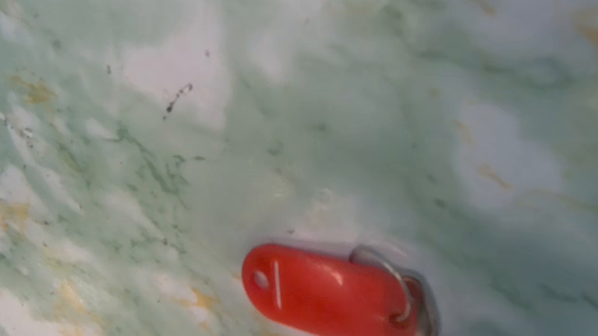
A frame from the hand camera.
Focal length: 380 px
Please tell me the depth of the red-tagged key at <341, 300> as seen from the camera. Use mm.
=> It's roughly 95 mm from the lens.
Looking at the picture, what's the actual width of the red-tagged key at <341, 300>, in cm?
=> It measures about 2.1 cm.
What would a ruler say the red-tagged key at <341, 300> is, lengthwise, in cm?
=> Around 4.7 cm long.
